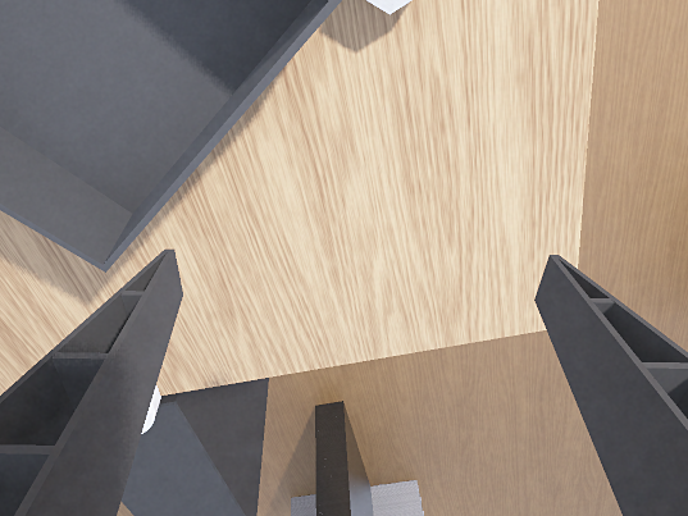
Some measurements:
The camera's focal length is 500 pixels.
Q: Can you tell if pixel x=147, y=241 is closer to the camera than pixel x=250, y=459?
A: Yes
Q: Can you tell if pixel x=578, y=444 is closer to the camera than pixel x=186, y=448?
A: No
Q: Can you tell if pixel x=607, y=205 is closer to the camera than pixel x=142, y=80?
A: No
